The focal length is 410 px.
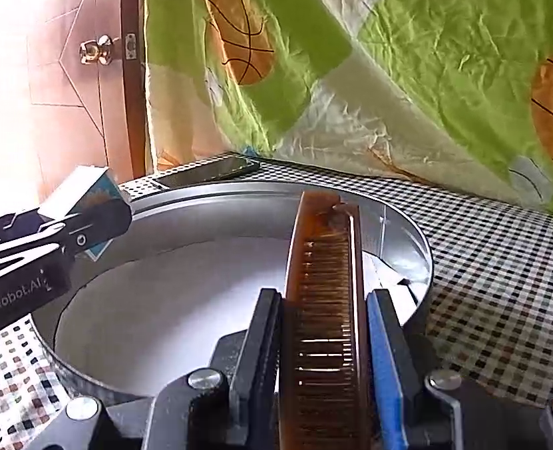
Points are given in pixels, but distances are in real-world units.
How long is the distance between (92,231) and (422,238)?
198 mm

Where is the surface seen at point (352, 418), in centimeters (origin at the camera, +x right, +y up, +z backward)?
(1.8, -4.9, -9.4)

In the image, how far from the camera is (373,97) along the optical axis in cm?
52.2

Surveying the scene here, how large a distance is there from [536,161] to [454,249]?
0.549 ft

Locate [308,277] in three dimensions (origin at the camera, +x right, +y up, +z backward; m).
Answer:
(0.010, -0.016, -0.126)

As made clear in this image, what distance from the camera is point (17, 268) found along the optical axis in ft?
0.407

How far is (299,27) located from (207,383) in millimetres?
563

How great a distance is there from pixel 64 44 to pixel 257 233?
0.866 metres

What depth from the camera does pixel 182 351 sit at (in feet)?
0.847

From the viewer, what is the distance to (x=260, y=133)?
2.071ft

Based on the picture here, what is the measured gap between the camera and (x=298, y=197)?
0.379 meters

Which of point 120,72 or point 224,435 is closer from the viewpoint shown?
point 224,435

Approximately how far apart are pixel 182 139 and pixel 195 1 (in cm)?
26.5

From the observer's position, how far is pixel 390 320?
100 mm

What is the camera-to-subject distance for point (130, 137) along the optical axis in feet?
2.676

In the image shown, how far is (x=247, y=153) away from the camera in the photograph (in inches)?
26.71

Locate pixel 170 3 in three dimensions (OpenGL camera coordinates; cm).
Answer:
(-20.4, 39.6, -65.1)

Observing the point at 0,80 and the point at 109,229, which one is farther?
the point at 0,80

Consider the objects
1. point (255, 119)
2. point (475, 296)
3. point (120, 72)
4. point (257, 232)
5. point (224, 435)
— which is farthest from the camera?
point (120, 72)

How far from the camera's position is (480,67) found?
403 mm

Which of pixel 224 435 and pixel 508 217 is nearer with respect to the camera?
pixel 224 435

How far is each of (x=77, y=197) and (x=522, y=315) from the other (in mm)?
313

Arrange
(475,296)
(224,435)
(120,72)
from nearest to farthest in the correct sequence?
(224,435)
(475,296)
(120,72)
